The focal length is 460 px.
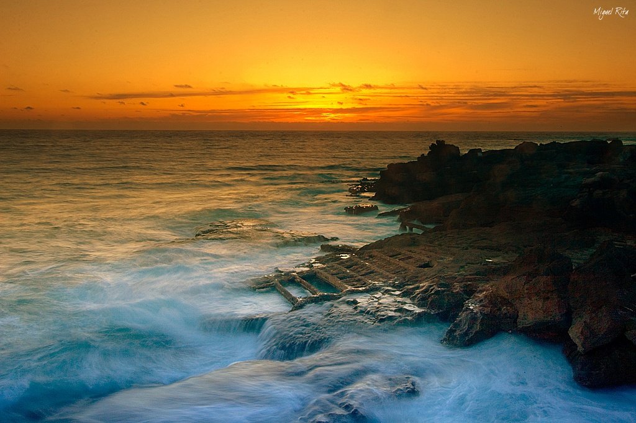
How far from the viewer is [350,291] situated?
758 cm

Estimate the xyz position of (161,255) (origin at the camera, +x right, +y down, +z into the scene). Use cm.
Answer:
(-394, 112, 1158)

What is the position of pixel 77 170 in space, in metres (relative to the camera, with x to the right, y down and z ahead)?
(-20.48, -3.52, 39.19)

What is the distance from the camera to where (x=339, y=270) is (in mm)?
8891

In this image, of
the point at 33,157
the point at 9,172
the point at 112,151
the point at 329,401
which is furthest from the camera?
the point at 112,151

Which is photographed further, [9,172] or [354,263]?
[9,172]

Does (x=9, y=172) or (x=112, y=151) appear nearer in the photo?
(x=9, y=172)

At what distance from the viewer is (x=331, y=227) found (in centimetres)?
1506

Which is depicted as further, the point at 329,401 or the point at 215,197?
the point at 215,197

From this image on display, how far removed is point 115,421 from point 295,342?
7.58 feet

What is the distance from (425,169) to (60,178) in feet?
87.0

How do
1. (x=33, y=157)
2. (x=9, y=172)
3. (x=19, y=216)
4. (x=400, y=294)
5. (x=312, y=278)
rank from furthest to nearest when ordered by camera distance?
1. (x=33, y=157)
2. (x=9, y=172)
3. (x=19, y=216)
4. (x=312, y=278)
5. (x=400, y=294)

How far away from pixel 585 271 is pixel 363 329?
2.86 meters

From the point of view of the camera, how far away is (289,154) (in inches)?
2677

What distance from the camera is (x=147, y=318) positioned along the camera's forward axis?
7.90 metres

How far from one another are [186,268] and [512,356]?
7.32 metres

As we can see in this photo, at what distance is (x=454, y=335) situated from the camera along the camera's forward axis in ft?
19.4

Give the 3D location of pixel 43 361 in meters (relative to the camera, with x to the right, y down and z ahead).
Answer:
(-3.83, 2.09, 6.39)

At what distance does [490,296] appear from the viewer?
239 inches

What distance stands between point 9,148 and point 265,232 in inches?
2637

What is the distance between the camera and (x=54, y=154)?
55.9 m

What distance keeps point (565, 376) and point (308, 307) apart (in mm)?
3624

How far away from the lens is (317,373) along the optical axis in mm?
5434
